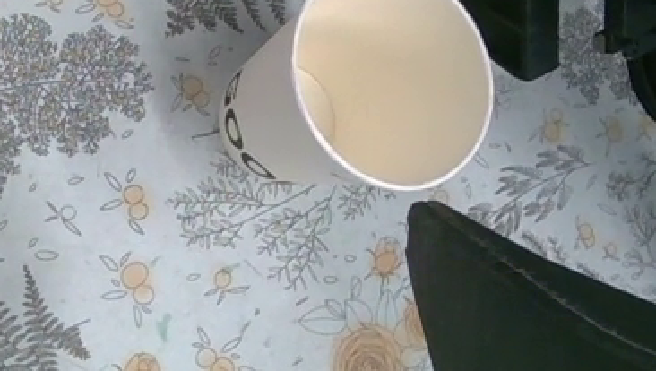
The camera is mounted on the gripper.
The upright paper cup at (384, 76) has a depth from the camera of 34.6 cm.
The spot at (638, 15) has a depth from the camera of 35.7 cm.
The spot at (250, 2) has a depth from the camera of 39.1 cm.
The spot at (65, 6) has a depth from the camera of 34.5 cm.
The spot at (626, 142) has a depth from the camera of 50.2 cm.
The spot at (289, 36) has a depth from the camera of 27.6 cm.
